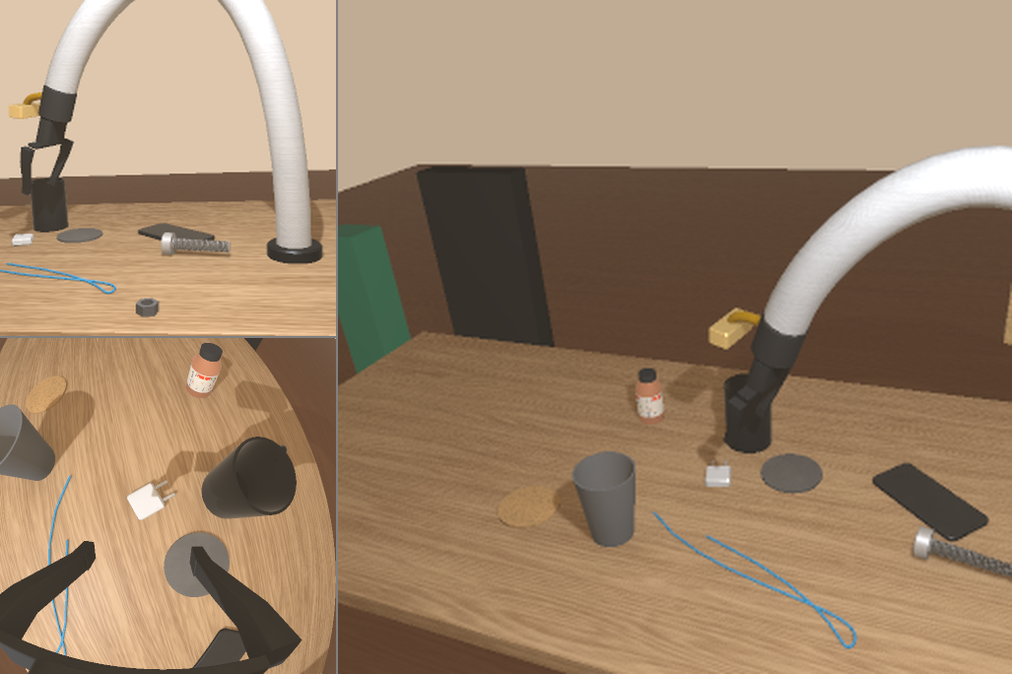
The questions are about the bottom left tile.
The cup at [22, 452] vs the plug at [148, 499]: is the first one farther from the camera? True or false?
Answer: False
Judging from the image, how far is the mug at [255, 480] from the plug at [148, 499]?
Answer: About 5.7 inches apart.
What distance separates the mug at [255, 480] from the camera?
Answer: It's roughly 8.9 inches from the lens.
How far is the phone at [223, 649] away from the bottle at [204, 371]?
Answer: That's roughly 16.3 inches.
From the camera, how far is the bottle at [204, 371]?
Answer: Depth: 7.9 inches.
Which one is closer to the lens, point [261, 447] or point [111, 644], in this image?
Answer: Point [261, 447] is closer to the camera.
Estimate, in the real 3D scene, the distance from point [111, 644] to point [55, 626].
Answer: Best guess: 3.7 inches.
